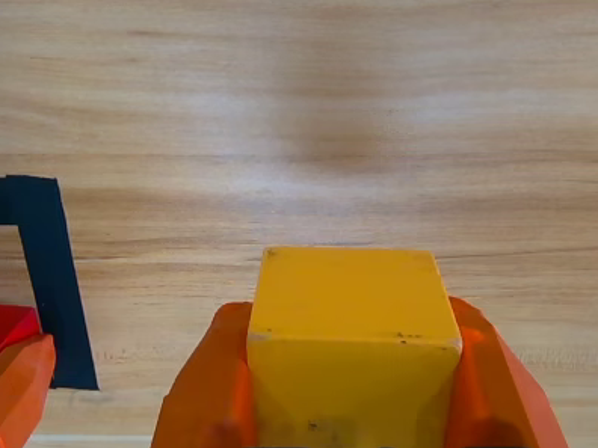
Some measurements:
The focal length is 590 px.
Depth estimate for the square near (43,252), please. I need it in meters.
Roughly 0.247m
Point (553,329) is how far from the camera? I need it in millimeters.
Roughly 254mm
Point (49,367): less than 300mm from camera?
Yes
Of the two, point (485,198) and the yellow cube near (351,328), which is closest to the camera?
The yellow cube near (351,328)
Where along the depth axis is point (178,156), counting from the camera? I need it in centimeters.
Roughly 23.0cm
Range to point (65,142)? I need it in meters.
Roughly 0.230m
